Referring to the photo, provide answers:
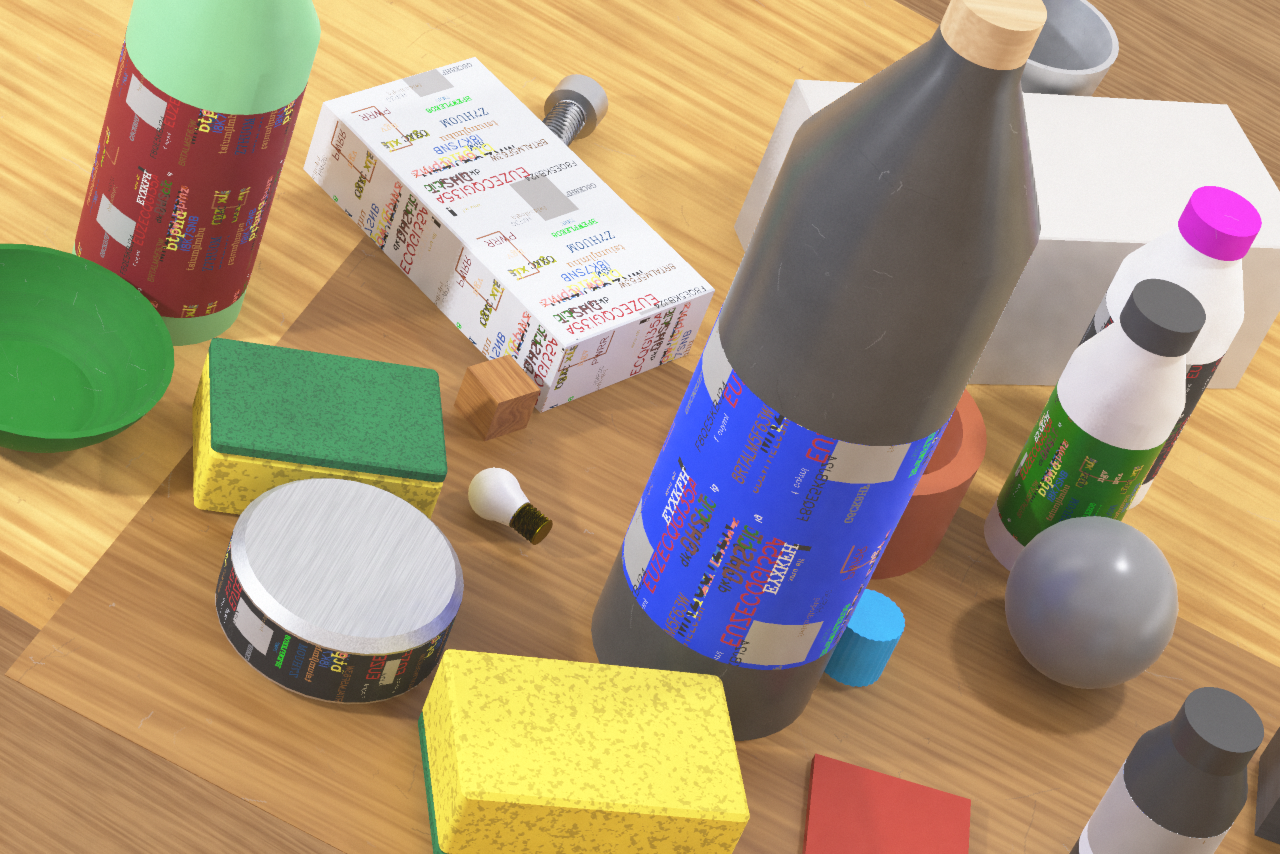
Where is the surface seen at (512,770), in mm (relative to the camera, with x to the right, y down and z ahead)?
(-43, 116, 1122)

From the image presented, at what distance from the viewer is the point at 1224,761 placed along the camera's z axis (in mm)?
1154

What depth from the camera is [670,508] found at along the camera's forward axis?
117.1cm

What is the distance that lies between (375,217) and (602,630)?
0.228 metres

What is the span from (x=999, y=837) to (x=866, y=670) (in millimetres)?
81

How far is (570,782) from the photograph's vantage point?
1.126 metres

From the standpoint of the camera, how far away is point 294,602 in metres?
1.154

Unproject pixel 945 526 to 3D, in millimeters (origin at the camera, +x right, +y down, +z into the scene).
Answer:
(121, 39, 1310)

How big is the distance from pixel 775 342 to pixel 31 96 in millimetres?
409

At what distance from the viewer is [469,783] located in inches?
43.77

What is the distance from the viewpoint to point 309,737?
1158 millimetres

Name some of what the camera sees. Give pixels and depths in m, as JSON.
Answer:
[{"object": "bottle", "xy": [1179, 781], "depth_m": 1.162}, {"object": "bolt", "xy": [575, 108], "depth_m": 1.438}]

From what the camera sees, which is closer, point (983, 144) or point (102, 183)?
point (983, 144)

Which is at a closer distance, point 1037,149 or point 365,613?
point 365,613

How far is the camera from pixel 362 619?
1.158 metres

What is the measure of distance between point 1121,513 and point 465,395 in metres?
0.264

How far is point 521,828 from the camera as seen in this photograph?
112.5 centimetres
